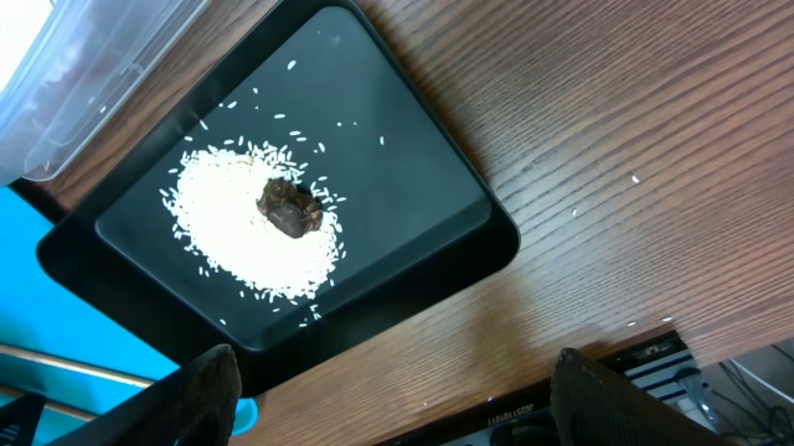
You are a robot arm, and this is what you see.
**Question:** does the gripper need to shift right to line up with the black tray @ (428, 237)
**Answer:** Yes

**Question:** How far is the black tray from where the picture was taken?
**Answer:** 28.6 cm

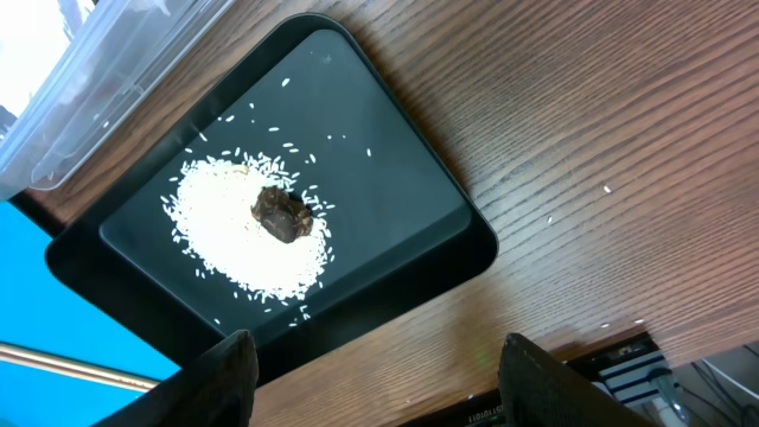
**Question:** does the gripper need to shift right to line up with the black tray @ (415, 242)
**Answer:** Yes

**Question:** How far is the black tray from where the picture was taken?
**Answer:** 29.0 cm

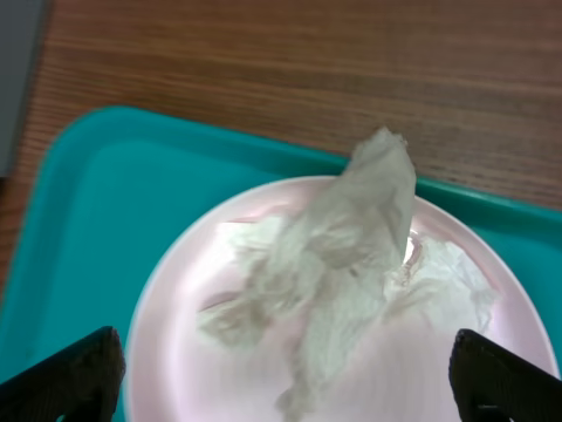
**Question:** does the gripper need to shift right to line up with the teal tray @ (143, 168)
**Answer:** No

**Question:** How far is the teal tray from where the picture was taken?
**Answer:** 21.7 cm

